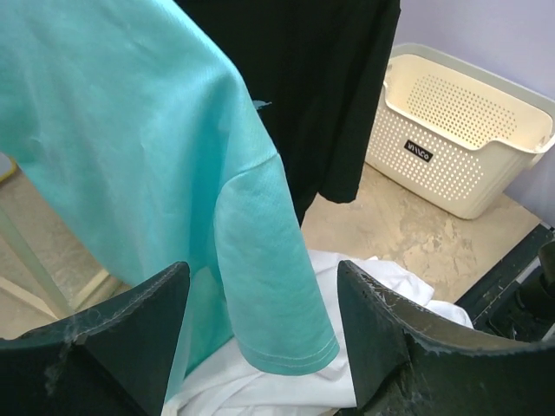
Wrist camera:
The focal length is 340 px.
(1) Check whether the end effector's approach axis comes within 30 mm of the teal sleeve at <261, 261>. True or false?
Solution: True.
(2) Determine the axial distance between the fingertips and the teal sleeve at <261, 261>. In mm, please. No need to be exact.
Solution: 17 mm.
